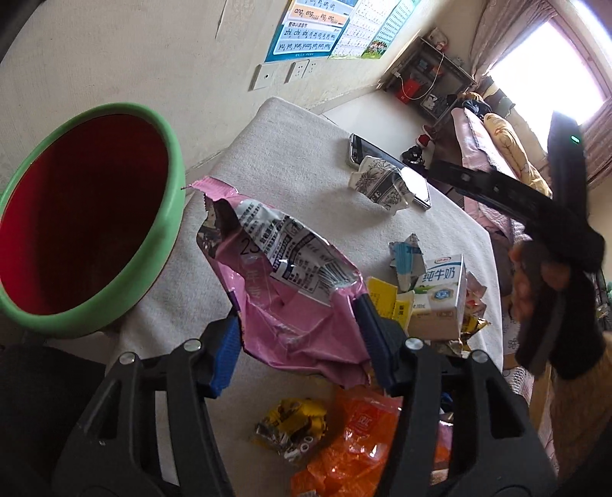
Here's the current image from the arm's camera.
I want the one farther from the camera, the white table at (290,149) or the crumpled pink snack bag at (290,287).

white table

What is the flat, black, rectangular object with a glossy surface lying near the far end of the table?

A mobile phone

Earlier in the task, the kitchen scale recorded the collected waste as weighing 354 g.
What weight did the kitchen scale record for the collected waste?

The kitchen scale recorded a weight of 354 g.

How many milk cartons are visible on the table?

There is one milk carton on the table.

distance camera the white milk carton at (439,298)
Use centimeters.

18.1

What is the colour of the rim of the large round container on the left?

Green

